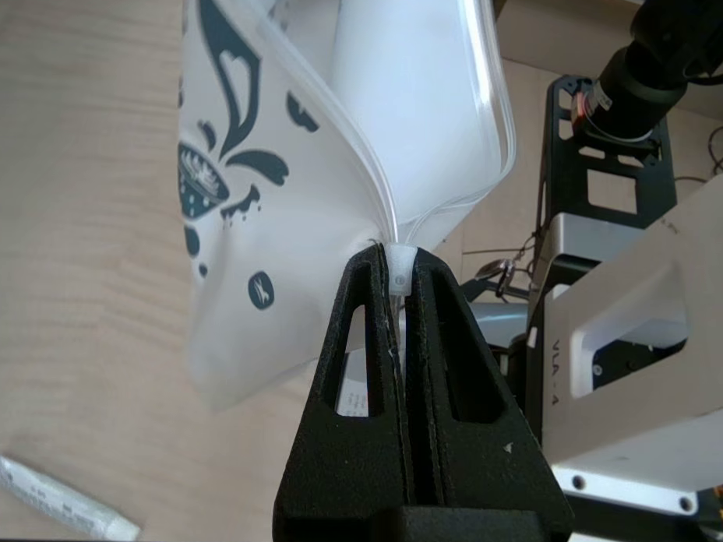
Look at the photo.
Q1. Looking at this photo, is pixel (50, 51) farther from the camera than pixel (18, 510)?
A1. yes

Q2. the depth at pixel (121, 26)? (in meters) No need to be exact. Answer in a sentence.
A2. The camera is separated from pixel (121, 26) by 0.36 metres.

Q3. Depth reading at pixel (647, 314)? (in meters) No need to be exact. Answer in a sentence.
A3. Pixel (647, 314) sits 0.39 metres from the camera.

Q4. Tell me the distance from the viewpoint to pixel (8, 73). (in meters) No need to be exact. Answer in a sentence.
A4. Relative to the camera, pixel (8, 73) sits at a depth of 0.33 metres.

Q5. So how far away from us is pixel (698, 293) in this picture? (in meters) No need to be exact. Answer in a sentence.
A5. The picture puts pixel (698, 293) at a depth of 0.30 metres.

Q6. Give the depth of pixel (132, 345) relative to the camera. (in meters) No need to be exact. Answer in a sentence.
A6. The picture puts pixel (132, 345) at a depth of 0.27 metres.

